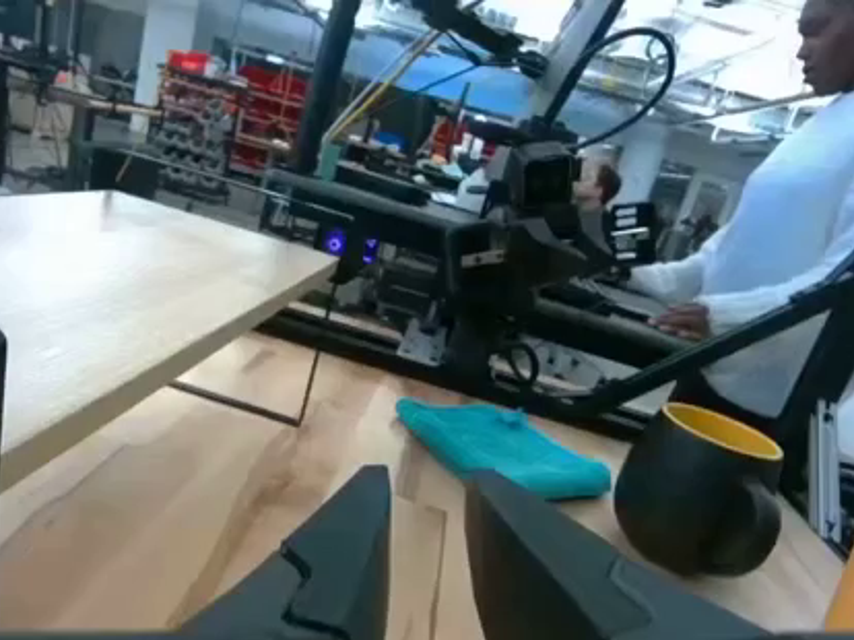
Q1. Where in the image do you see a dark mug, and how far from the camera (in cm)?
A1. (698, 484), 47.4 cm

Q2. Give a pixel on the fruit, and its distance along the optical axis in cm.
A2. No fruit in view, so I can't say.

